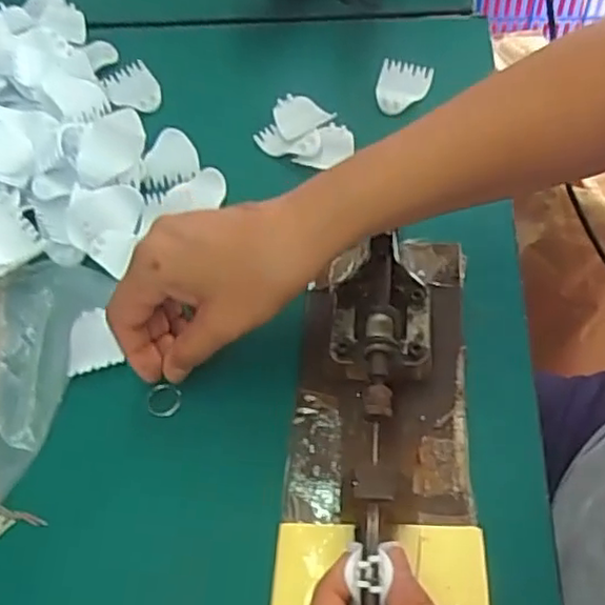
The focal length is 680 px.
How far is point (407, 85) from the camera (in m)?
0.50
